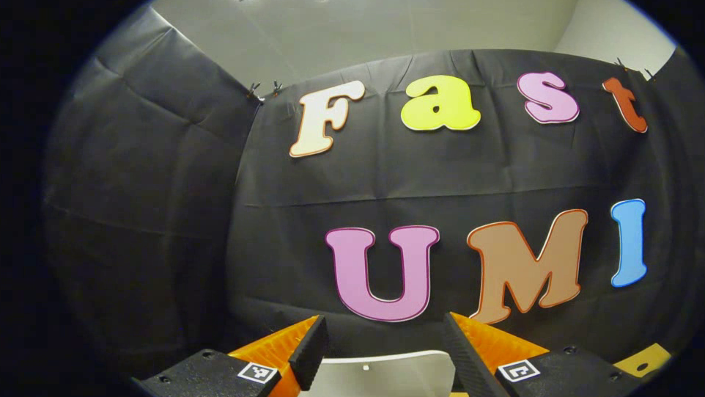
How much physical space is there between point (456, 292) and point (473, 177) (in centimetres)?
38.1

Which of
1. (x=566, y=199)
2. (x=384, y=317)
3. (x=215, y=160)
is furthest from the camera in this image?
(x=215, y=160)

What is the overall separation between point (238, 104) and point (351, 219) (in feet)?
2.621

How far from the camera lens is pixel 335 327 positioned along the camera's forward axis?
66.7 cm

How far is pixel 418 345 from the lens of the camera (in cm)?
57.3

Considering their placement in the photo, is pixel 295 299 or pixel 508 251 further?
pixel 295 299

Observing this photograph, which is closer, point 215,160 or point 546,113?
point 546,113

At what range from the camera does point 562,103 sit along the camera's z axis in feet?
1.419

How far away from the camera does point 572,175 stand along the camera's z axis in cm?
42.5

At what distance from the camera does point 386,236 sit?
68.8 cm

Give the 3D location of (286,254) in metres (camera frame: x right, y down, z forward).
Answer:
(-0.241, 0.224, 0.795)

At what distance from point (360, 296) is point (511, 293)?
0.459m

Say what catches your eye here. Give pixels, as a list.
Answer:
- raised lid (377, 389)

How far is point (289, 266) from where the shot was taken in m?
0.779

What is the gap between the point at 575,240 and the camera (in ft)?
1.291

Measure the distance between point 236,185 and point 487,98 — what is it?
101.7cm

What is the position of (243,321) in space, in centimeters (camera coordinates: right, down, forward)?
(-48.5, 57.2, 78.0)

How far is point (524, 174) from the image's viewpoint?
507 millimetres
